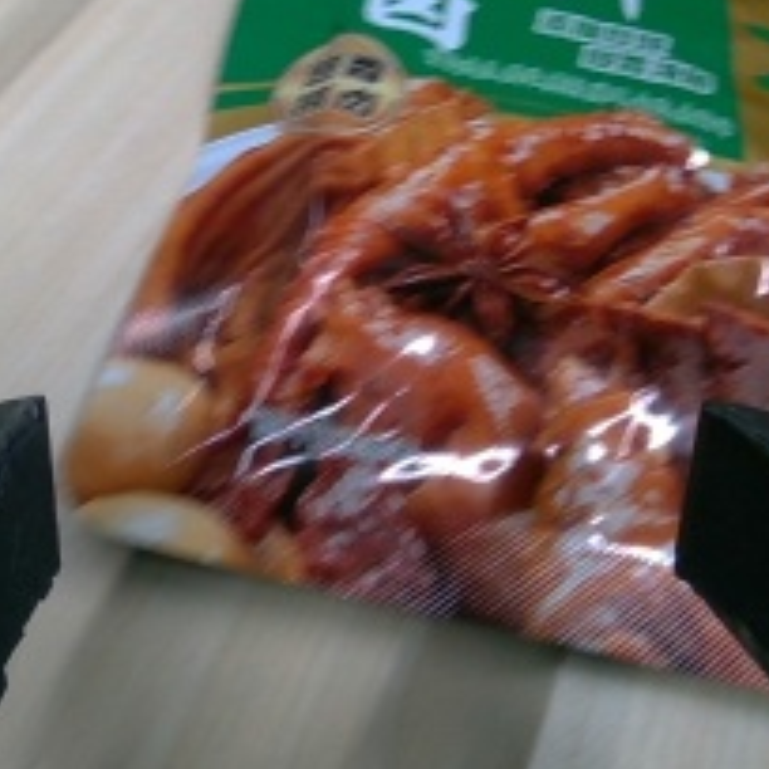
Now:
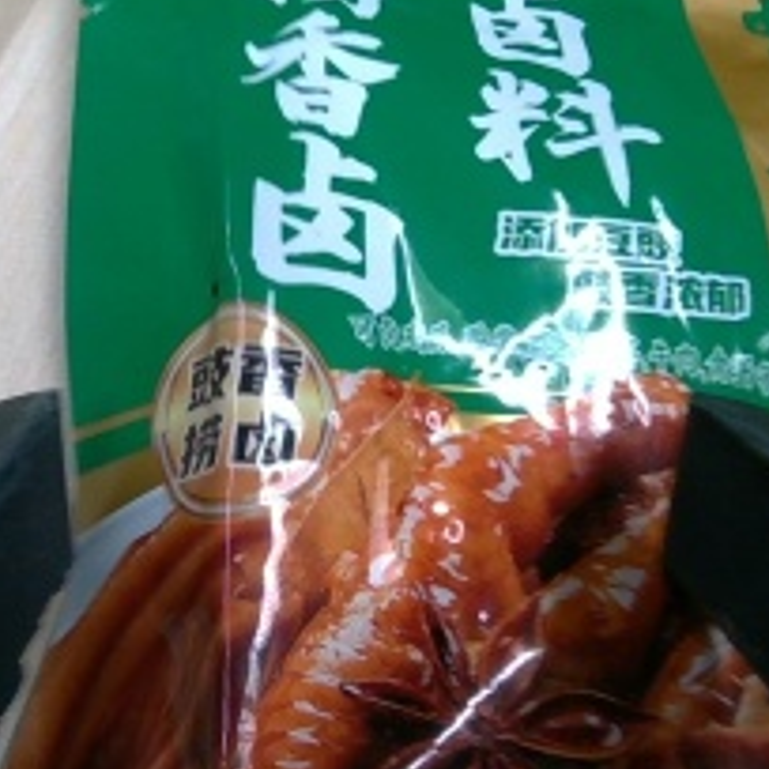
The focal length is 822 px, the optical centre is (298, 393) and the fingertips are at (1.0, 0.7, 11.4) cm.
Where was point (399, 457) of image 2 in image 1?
[444, 127]
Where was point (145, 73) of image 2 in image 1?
out of view
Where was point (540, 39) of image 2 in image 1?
out of view
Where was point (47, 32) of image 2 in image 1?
out of view
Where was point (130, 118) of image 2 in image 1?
out of view
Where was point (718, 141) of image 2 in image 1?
[709, 0]
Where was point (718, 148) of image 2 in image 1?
[708, 3]
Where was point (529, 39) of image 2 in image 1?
out of view
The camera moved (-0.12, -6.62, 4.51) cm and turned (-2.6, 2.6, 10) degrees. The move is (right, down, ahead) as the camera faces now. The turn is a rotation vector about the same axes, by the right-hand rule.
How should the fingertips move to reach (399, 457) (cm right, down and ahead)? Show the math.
Match in image 1: (444, 127)
Lens distortion: small
Corrected for the turn = (444, 127) rotated by (2.6, -2.6, -10) degrees = (356, 69)
Shift in y = 69 − 457 = -388 px
Pixels from centre = 69 − 393 = -324 px
Depth = (focal length × move down − pixels from centre × move ahead) / shift = (822 × (-6.62) − (-324) × 4.51) / (-388) = (-5441.64 − (-1461.24)) / (-388) = -3980.4 / (-388) = 10.3 cm
Right of the camera = (x − centre x) × depth / focal length = (399 − 298) × 10.3 / 822 = 1.3 cm
Down from the camera = (y − centre y) × depth / focal length = (457 − 393) × 10.3 / 822 = 0.8 cm
Offset = (right, down, depth) − fingertips = (1.3, 0.8, 10.3) − (1.0, 0.7, 11.4) = (0.3, 0.1, -1.1) cm
Between the fingers? yes
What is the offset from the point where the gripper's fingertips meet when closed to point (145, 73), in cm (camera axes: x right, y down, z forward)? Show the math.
Match in image 1: out of view, so can't triangulate
Depth ≈ 12.4 cm
Right of the camera = (x − centre x) × depth / focal length = (145 − 298) × 12.4 / 822 = -2.3 cm
Down from the camera = (y − centre y) × depth / focal length = (73 − 393) × 12.4 / 822 = -4.8 cm
Offset = (right, down, depth) − fingertips = (-2.3, -4.8, 12.4) − (1.0, 0.7, 11.4) = (-3.3, -5.5, 1.0) cm
Between the fingers? no
